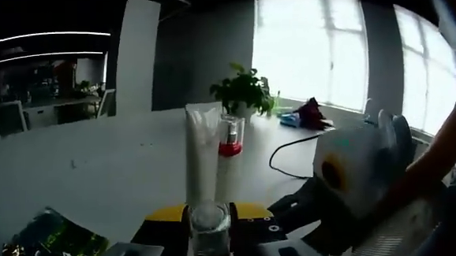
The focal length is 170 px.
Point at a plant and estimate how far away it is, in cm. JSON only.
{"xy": [248, 89], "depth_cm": 90.4}
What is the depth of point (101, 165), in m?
0.369
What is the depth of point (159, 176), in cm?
36.3
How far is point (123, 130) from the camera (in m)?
0.682
